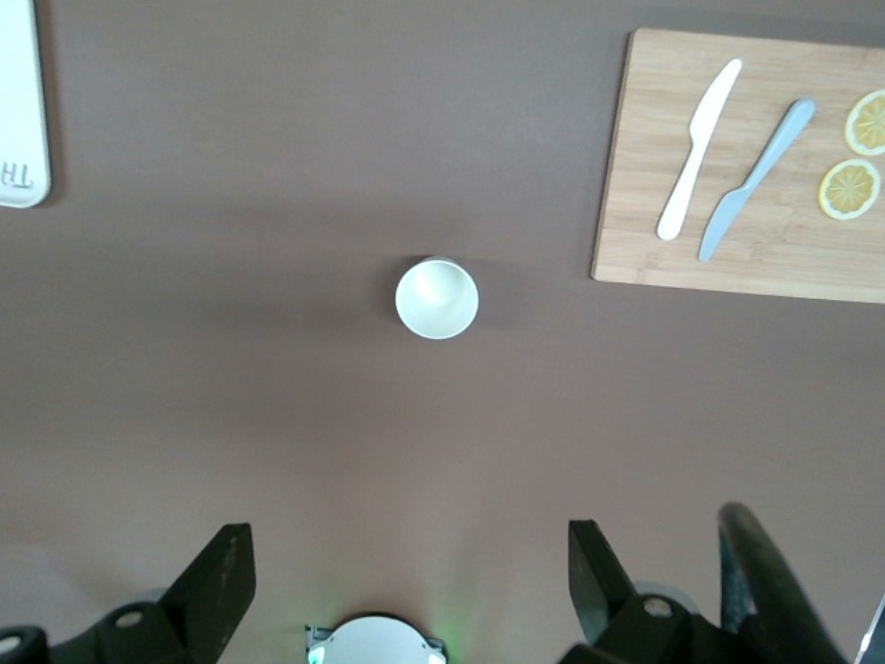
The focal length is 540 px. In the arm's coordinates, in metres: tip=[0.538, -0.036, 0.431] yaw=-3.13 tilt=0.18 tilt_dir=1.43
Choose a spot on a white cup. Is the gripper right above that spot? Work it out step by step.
White cup: at (437, 296)
Where the gripper would land: (441, 280)
Gap right in the picture ≈ -0.004 m
Gap up in the picture ≈ -0.018 m
Picture right, in the arm's axes = (cos(yaw), sin(yaw)) = (cos(-3.13), sin(-3.13)) = (-1.000, -0.012)
Picture up, in the arm's axes = (-sin(yaw), cos(yaw)) = (0.012, -1.000)
Move = gap right · picture right + gap up · picture up = -0.004 · (-1.000, -0.012) + (-0.018) · (0.012, -1.000) = (0.004, 0.018) m
Goal = tip + move = (0.538, -0.036) + (0.004, 0.018) = (0.542, -0.018) m
Distance to move = √(0.004² + 0.018²) = 0.018 m
Lined up (within 0.02 m)? 0.018 < 0.02, so yes
